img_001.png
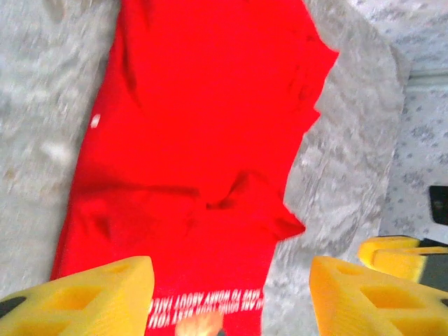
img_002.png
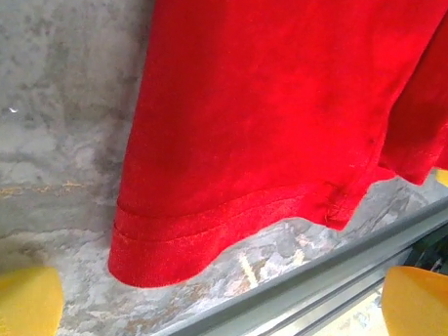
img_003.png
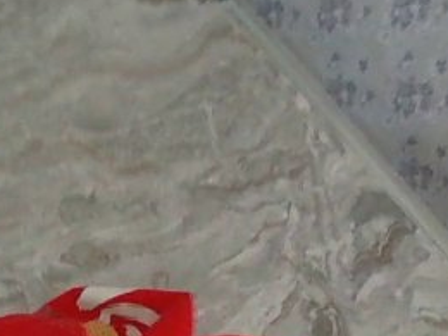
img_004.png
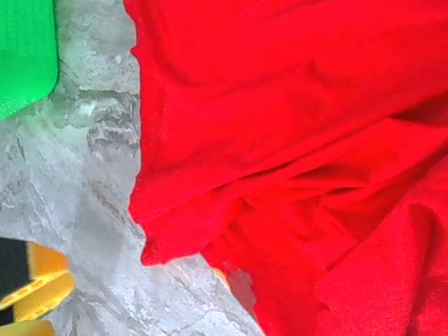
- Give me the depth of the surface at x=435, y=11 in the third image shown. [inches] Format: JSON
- {"answer_in": 23.2}
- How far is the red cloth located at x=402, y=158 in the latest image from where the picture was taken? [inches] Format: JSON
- {"answer_in": 9.6}
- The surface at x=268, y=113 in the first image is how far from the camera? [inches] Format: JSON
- {"answer_in": 12.2}
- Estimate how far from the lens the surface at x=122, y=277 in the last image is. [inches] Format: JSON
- {"answer_in": 19.9}
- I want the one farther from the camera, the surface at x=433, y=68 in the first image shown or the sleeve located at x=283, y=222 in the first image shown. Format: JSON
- {"answer": "surface at x=433, y=68 in the first image shown"}
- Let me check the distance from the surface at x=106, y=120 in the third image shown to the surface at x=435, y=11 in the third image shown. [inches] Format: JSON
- {"answer_in": 11.8}
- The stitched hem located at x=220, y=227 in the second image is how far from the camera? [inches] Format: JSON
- {"answer_in": 4.5}
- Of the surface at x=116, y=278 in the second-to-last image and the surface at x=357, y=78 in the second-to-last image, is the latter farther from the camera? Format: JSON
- {"answer": true}
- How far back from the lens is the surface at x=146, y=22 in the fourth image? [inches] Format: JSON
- {"answer_in": 18.2}
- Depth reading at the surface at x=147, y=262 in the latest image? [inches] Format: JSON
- {"answer_in": 17.3}
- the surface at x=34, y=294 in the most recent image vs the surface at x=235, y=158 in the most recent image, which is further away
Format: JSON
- {"answer": "surface at x=34, y=294 in the most recent image"}
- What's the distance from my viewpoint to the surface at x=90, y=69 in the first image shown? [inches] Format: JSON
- {"answer_in": 7.7}
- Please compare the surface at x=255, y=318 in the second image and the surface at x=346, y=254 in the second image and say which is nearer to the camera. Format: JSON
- {"answer": "surface at x=255, y=318 in the second image"}
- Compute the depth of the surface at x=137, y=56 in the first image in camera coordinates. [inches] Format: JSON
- {"answer_in": 7.8}
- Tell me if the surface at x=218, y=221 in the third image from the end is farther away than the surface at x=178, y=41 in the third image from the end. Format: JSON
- {"answer": true}
